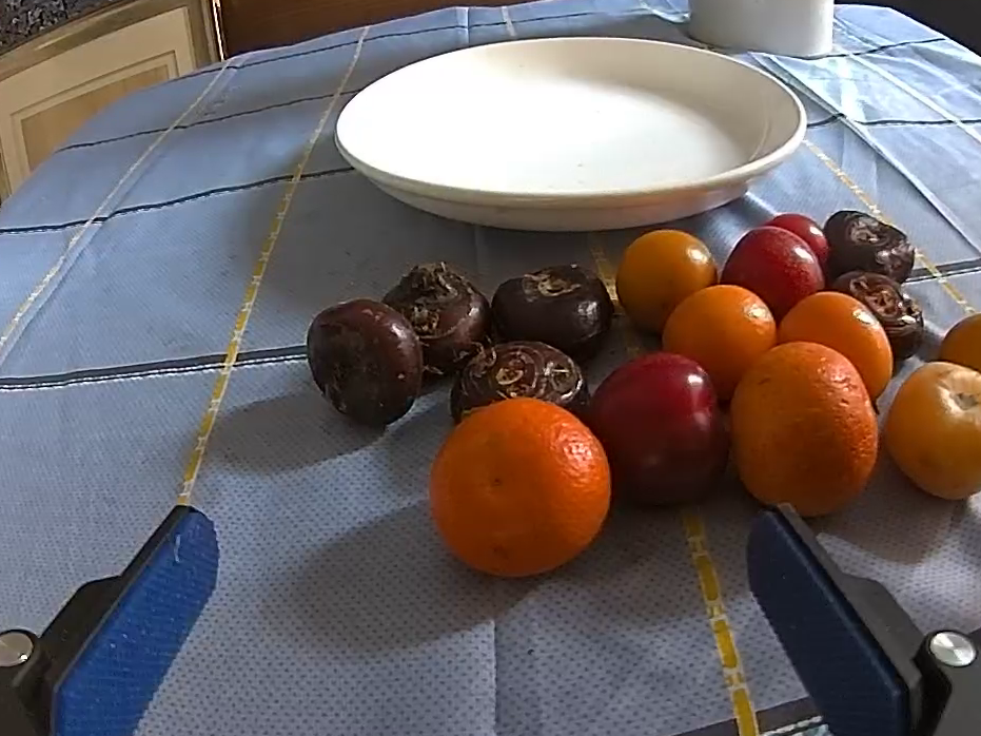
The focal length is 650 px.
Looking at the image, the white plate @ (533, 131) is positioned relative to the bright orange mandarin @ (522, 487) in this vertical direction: up.
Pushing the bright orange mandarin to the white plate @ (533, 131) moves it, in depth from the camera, farther
